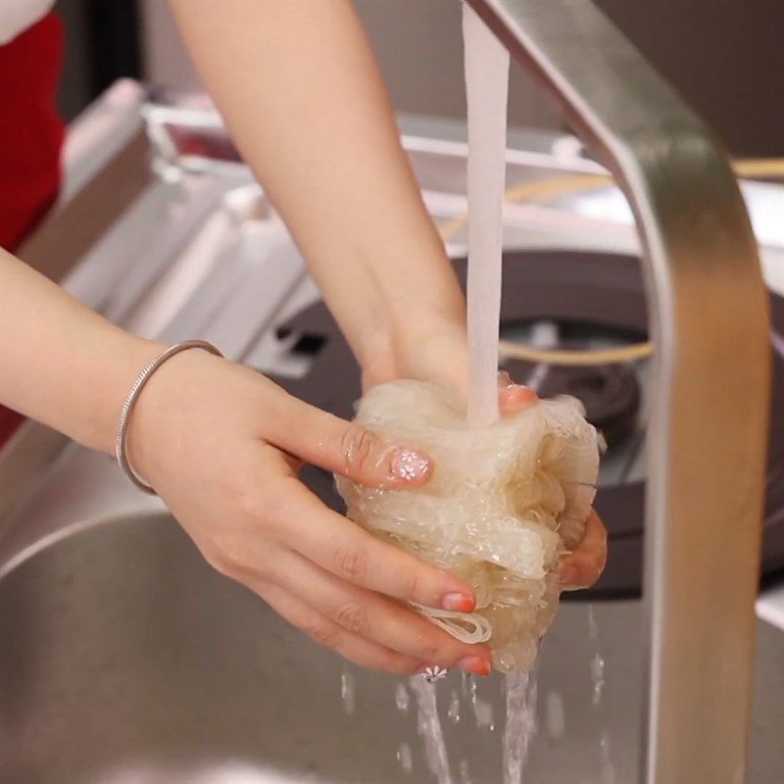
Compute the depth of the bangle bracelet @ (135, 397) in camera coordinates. 73.8 centimeters
